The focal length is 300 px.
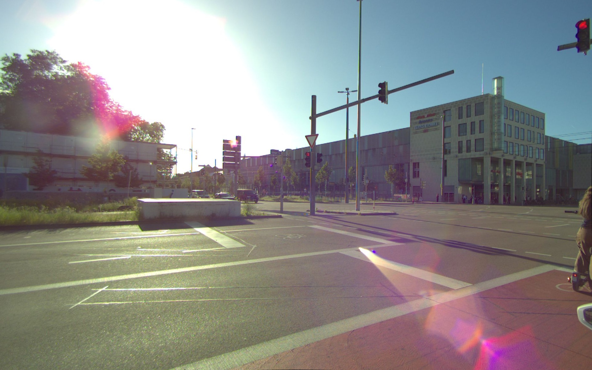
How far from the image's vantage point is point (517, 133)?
67.4m

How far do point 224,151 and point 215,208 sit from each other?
20439mm

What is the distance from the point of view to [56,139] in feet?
130

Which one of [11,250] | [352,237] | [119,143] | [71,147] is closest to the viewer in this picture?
[11,250]

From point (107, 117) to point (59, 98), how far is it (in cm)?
656

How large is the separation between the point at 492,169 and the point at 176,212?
6647 cm

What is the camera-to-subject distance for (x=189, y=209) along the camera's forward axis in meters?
12.6

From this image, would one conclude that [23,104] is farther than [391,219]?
Yes

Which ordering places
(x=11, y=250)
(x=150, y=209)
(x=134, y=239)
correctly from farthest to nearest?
1. (x=150, y=209)
2. (x=134, y=239)
3. (x=11, y=250)

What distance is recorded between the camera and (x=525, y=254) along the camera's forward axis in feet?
22.9

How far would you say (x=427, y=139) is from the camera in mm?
70190

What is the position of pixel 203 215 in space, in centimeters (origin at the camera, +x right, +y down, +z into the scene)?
(-392, 112, 1258)

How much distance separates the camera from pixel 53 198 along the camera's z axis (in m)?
23.4

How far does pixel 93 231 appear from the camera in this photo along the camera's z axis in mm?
8751

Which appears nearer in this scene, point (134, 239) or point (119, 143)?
point (134, 239)

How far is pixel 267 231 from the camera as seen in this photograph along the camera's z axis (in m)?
9.33

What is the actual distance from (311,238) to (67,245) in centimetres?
589

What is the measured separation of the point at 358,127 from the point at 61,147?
1586 inches

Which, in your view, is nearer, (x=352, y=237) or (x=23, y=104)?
(x=352, y=237)

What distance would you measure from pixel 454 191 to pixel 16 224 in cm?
6963

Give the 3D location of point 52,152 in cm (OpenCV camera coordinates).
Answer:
(-3181, -437, 3925)

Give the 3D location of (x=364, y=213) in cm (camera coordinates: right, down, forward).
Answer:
(361, 138, 1659)

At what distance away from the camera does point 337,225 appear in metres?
11.0
